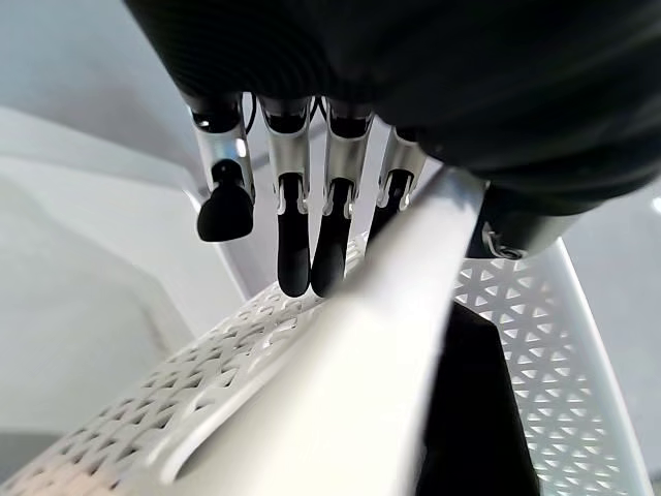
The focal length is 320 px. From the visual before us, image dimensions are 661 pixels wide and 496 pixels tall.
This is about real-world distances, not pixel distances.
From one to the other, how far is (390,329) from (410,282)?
0.044 feet

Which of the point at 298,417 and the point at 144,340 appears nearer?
the point at 298,417

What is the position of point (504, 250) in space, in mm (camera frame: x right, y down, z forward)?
(59, -6, 115)

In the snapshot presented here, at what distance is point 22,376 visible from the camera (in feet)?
0.531

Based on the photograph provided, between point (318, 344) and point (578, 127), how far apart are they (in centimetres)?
6.5

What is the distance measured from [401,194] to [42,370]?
0.682 feet

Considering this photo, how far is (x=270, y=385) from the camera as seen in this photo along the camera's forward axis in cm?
6.6

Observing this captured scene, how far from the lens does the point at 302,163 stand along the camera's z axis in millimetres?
144

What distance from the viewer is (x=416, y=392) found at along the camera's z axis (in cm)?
6.9

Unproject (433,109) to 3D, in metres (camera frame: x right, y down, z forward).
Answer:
(0.019, -0.032, 0.065)

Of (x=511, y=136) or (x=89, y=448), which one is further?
(x=89, y=448)

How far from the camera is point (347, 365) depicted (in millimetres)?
65

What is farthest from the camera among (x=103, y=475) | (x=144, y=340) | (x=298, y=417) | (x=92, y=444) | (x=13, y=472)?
(x=144, y=340)

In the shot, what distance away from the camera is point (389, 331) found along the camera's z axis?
0.071 meters

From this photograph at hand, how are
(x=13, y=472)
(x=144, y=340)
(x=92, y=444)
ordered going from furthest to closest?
(x=144, y=340) → (x=13, y=472) → (x=92, y=444)

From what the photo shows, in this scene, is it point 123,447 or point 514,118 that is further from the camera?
point 123,447

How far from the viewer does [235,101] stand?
0.093 meters

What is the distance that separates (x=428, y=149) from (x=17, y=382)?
0.216m

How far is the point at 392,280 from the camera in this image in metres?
0.077

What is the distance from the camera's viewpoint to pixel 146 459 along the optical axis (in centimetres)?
8.0

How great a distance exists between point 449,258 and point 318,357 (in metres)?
0.047

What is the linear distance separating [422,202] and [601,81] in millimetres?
51

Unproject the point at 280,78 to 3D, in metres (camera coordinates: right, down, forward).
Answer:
(-0.012, -0.038, 0.065)
